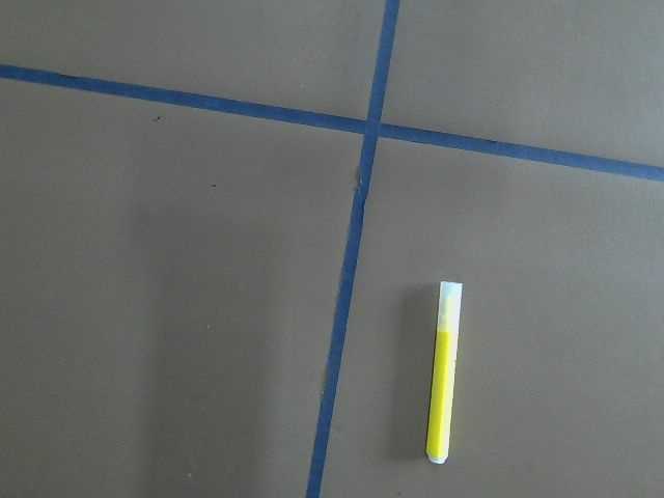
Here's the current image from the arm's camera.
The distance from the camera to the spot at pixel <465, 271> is 14.1 in.
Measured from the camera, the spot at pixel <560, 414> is 14.2 in away.
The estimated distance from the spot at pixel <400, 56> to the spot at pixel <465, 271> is 6.6 in.
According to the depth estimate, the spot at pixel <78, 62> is 14.1 in from the camera.
